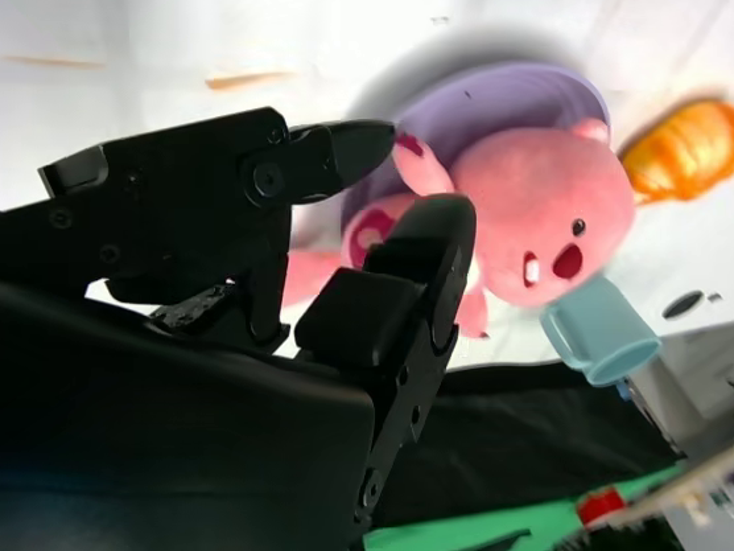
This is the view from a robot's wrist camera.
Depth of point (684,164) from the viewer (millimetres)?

~374 mm

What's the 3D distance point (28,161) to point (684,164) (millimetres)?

~423 mm

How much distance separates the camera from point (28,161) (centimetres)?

~27.4 cm

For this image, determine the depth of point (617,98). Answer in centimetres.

~35.8 cm

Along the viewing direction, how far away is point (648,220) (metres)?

~0.491 m

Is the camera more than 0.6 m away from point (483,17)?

No

